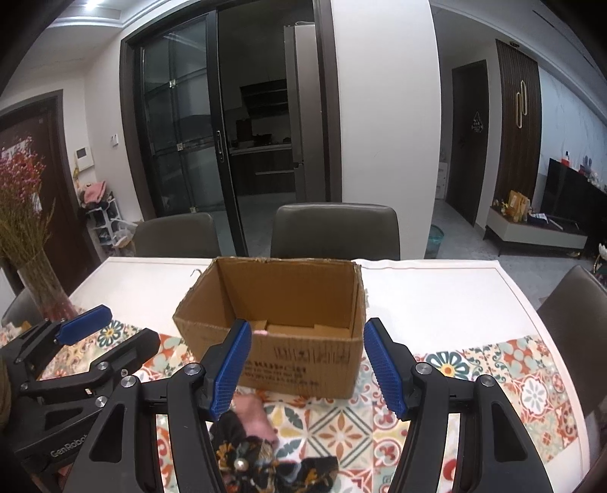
Need to know if the spot at pixel (397, 426) is further from the camera than the spot at pixel (444, 176). (Y/N)

N

how far away is the spot at pixel (472, 148) from the camera in this shot
(in centimetres)

213 centimetres

closer one? the spot at pixel (198, 185) / the spot at pixel (392, 169)

The spot at pixel (392, 169)

Camera-wise, the spot at pixel (348, 333) or the spot at pixel (263, 89), which is closer?

The spot at pixel (348, 333)

